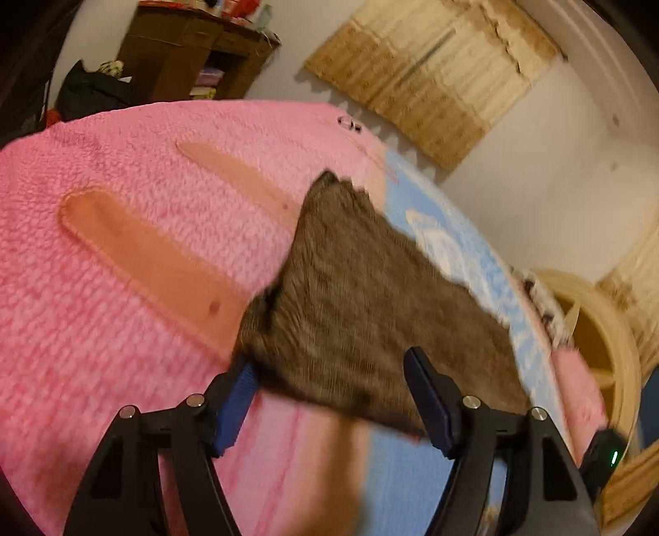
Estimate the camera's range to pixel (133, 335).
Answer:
It's 88 millimeters away.
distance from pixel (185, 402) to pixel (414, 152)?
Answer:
Close to 2307 millimeters.
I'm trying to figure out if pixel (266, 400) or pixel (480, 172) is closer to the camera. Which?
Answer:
It's pixel (266, 400).
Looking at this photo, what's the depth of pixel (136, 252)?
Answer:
About 102 millimeters from the camera.
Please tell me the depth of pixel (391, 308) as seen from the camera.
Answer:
Close to 210 millimeters.
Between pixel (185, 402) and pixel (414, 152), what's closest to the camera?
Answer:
Pixel (185, 402) is closest.
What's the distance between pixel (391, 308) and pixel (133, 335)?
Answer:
Looks like 187 millimeters.
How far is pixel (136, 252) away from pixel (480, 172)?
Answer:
Around 2424 millimeters, point to point.
